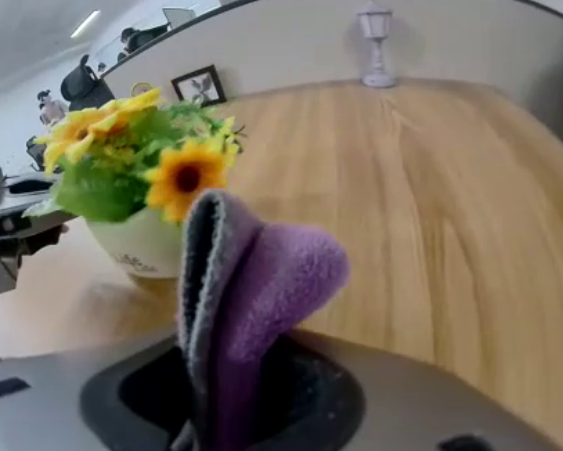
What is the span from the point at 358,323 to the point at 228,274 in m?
0.113

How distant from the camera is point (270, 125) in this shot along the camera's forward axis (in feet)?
1.203

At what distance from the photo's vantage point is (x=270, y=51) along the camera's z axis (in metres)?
0.448

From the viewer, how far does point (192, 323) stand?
2.38 inches

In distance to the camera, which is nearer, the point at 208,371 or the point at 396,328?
the point at 208,371

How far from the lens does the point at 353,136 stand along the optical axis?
0.295 m

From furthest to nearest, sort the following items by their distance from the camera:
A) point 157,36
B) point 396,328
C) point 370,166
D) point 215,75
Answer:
point 157,36 → point 215,75 → point 370,166 → point 396,328

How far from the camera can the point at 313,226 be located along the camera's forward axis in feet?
0.656

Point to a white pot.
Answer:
[130, 245]

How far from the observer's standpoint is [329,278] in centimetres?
7.7

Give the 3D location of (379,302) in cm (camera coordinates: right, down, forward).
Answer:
(7.2, 5.4, 14.6)

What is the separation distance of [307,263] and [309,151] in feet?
0.799

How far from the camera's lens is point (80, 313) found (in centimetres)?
15.2

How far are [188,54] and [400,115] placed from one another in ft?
1.856

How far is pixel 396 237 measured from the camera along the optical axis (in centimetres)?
17.9

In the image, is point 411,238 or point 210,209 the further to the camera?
point 411,238

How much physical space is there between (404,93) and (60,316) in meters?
0.691

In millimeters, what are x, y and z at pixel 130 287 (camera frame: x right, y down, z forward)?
(-151, 67, 173)

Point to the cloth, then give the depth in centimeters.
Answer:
(255,282), 7.0 centimeters
